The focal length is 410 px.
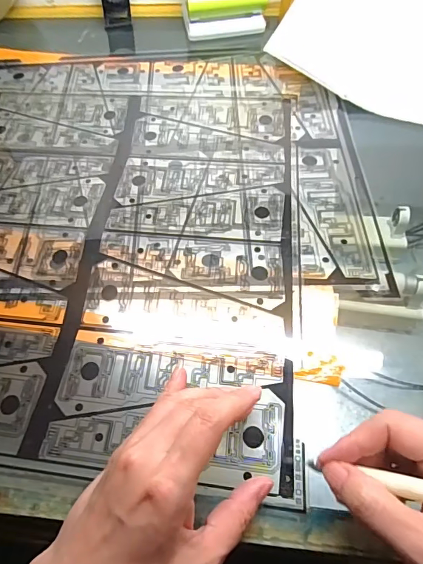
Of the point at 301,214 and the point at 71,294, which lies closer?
the point at 71,294

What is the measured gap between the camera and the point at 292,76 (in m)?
0.494

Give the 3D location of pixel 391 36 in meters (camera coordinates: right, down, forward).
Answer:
(0.200, -0.276, 0.506)

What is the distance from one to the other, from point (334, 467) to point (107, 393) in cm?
15.0

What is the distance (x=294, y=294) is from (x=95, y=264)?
0.162 m

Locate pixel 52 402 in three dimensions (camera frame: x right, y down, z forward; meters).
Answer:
(-0.110, 0.084, 0.272)

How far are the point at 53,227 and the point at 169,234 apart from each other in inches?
4.11

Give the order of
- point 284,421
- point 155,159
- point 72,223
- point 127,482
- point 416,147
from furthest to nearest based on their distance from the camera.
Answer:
point 416,147
point 155,159
point 72,223
point 284,421
point 127,482

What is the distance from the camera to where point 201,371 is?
0.953 feet

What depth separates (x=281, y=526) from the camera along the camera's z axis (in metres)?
0.243

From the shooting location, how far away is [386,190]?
628 millimetres

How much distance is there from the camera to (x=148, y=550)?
19.0 centimetres

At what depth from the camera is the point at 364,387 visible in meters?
0.461

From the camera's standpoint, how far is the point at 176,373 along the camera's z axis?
27.7 cm

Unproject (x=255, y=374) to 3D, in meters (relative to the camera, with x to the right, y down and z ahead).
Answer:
(0.029, 0.065, 0.290)

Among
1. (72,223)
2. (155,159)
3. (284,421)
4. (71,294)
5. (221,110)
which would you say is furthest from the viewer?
(221,110)

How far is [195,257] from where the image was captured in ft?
1.136

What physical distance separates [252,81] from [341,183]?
18.5 centimetres

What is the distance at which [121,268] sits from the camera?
0.337 metres

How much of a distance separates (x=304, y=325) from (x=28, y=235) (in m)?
0.246

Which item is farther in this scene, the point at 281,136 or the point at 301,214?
the point at 281,136

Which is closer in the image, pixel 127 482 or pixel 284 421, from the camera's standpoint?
pixel 127 482

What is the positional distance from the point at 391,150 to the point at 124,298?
1.505 ft
